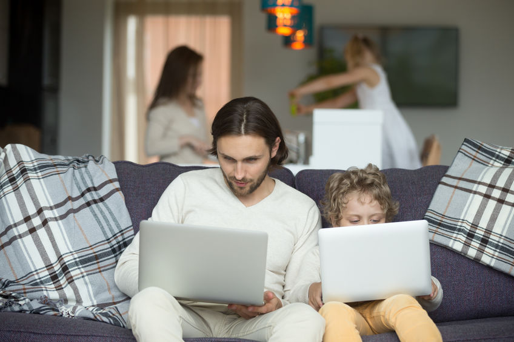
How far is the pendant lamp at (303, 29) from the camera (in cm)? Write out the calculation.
Endpoints: (302, 4), (301, 49)
True size ≈ 34.5 cm
Size in pixels = √((302 − 301)² + (49 − 4)²) = 45 px
Focal length ≈ 580 px
Depth = focal length × true size ÷ size in pixels = 580 × 34.5 ÷ 45 = 444.7 cm
